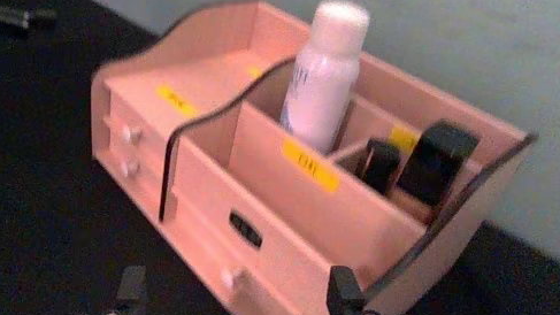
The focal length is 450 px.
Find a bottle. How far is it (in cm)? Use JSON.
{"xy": [328, 64], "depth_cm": 29.6}
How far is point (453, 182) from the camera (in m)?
0.28
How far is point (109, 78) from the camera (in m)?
0.39
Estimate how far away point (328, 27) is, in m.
0.29
